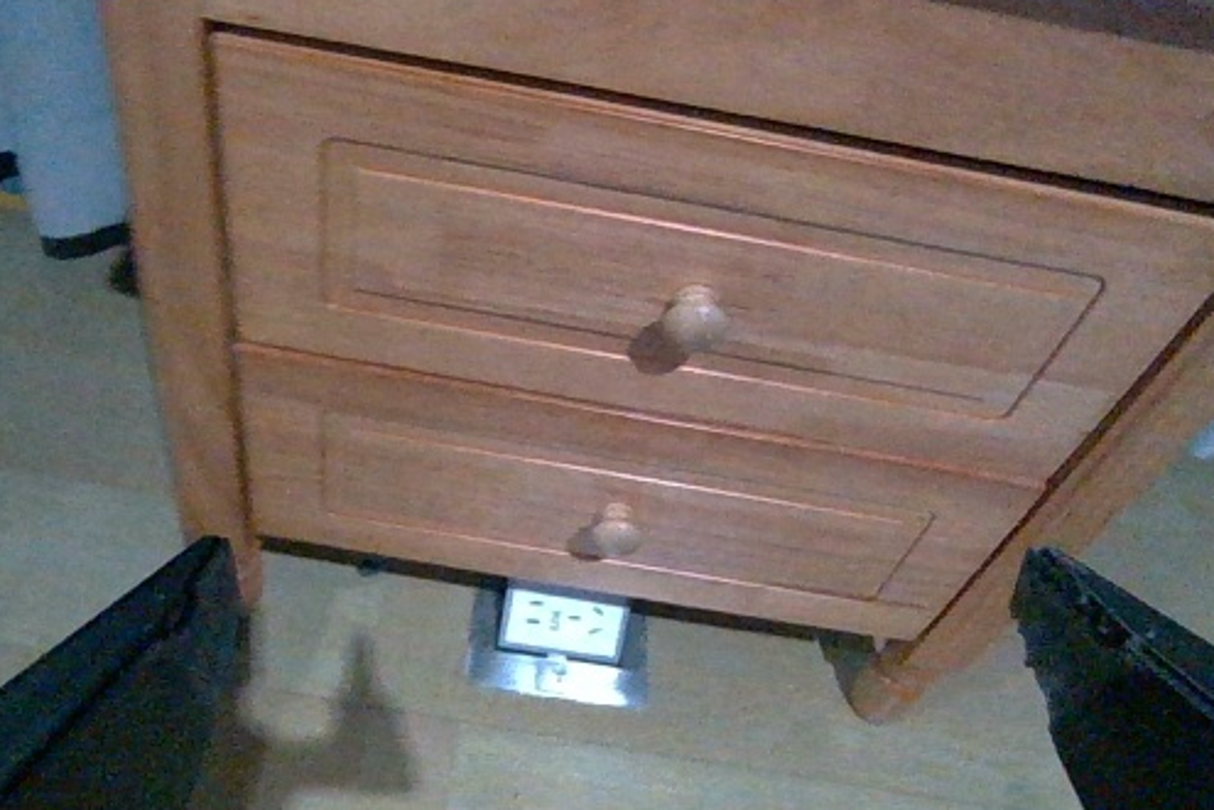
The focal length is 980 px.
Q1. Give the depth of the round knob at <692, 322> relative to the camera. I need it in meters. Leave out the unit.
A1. 0.362

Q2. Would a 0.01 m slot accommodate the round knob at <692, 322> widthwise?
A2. No

